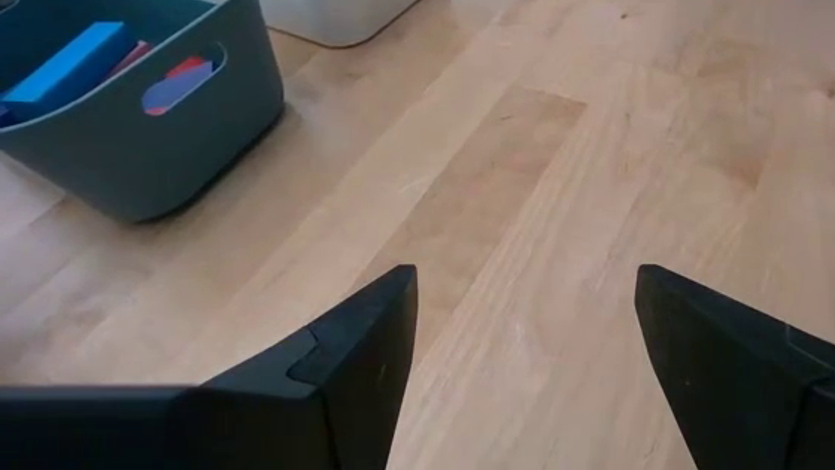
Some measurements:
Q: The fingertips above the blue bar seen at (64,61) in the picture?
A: no
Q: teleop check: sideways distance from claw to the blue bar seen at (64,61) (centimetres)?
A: left: 24.4
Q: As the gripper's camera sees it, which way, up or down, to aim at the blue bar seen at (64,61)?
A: up
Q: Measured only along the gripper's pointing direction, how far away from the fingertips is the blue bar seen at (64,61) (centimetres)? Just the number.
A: 18.4
